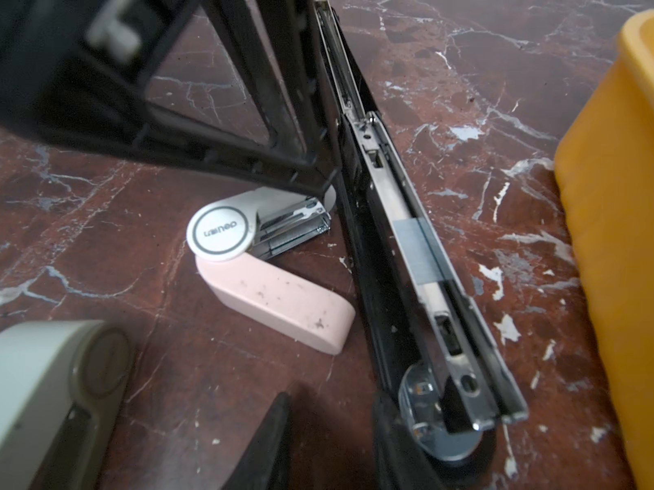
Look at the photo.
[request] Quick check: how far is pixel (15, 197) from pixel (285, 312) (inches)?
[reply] 6.6 in
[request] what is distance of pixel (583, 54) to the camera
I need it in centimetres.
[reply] 24.3 cm
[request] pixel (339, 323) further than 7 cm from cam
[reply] Yes
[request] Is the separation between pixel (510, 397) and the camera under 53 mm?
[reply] No
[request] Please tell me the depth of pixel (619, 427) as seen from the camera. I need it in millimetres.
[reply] 99 mm
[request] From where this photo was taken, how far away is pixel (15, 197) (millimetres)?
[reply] 150 mm
